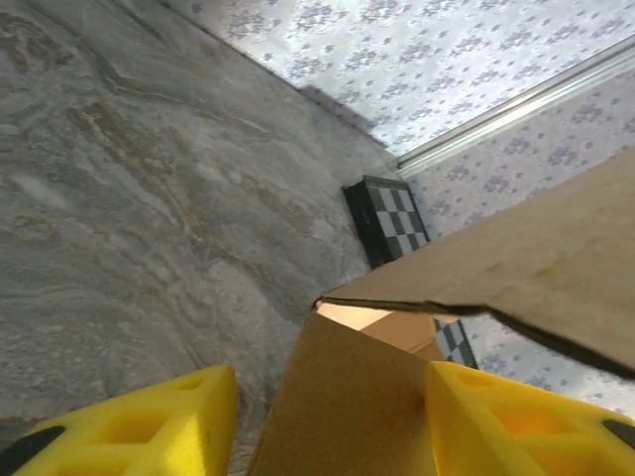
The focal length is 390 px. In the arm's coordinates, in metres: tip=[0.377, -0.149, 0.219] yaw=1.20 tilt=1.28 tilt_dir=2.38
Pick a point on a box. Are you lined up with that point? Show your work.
Box: at (329, 414)
Going straight down, the gripper lands at: (326, 385)
Gap right in the picture ≈ 0.003 m
Gap up in the picture ≈ -0.005 m
Picture right, in the arm's axes = (cos(yaw), sin(yaw)) = (cos(1.20), sin(1.20)) = (0.362, 0.932)
Picture up, in the arm's axes = (-sin(yaw), cos(yaw)) = (-0.932, 0.362)
Move = gap right × picture right + gap up × picture up = 0.003 × (0.362, 0.932) + (-0.005) × (-0.932, 0.362) = (0.006, 0.001) m
Goal = tip + move = (0.377, -0.149) + (0.006, 0.001) = (0.383, -0.148) m
Distance to move = √(0.006² + 0.001²) = 0.006 m
Lined up (within 0.02 m)? 0.006 < 0.02, so yes
